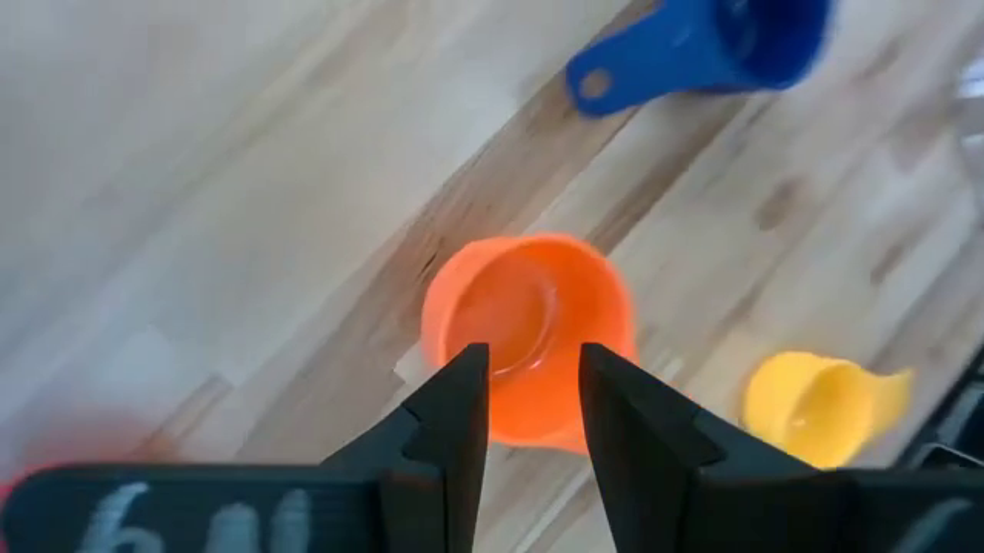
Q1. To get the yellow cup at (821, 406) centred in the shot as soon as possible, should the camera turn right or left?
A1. right

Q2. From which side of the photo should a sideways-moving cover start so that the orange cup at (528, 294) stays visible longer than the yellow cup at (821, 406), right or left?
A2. right

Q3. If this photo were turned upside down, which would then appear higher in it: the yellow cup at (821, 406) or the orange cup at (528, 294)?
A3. the yellow cup

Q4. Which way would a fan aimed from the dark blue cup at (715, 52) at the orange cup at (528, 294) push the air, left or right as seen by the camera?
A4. left

